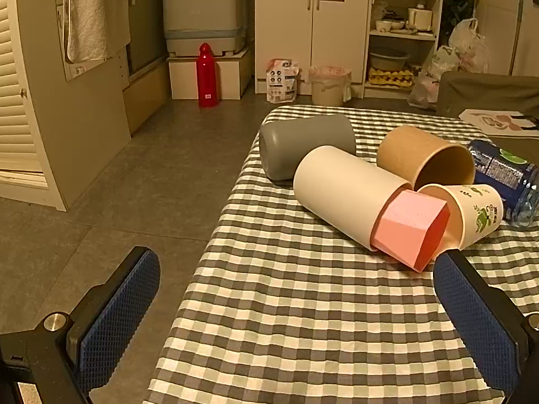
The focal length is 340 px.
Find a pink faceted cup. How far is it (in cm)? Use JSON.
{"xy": [412, 230], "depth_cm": 24.8}
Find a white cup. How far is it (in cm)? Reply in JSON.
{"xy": [344, 189], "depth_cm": 29.3}
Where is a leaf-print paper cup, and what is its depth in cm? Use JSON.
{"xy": [478, 214], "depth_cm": 26.5}
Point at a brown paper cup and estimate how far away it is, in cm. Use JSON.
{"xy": [426, 153], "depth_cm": 30.8}
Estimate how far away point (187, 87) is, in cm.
205.5
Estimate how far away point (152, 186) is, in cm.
124.0
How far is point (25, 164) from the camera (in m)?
1.002
